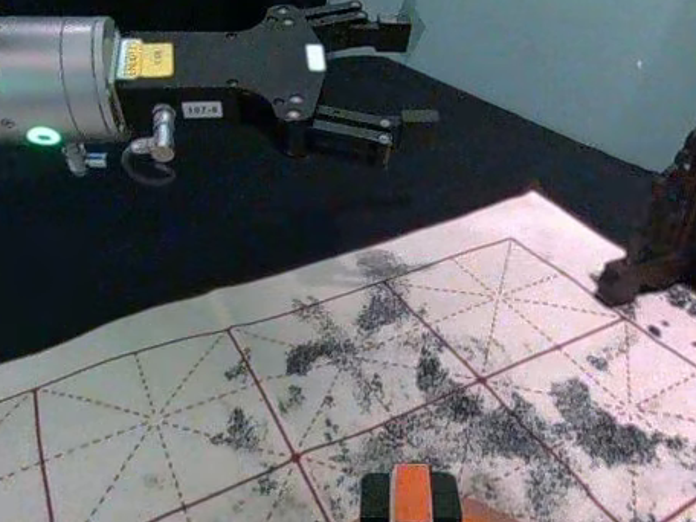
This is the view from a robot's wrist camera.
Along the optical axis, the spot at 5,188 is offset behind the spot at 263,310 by 140 mm.
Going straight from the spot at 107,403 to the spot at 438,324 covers 174 mm.
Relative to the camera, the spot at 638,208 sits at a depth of 422 mm.
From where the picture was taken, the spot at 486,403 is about 279 mm away.
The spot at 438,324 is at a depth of 330 mm.
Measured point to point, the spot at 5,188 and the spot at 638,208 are 481 mm apart.
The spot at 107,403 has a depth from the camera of 291 mm.
